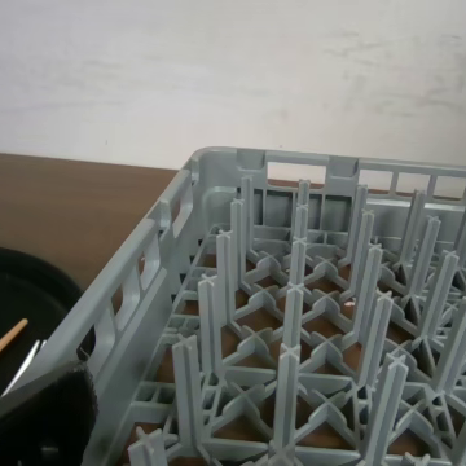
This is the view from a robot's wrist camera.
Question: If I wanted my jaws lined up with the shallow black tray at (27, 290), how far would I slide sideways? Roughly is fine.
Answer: Left: 24cm

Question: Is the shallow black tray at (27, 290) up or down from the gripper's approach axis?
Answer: Down

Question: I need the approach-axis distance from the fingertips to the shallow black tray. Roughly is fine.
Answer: 24cm

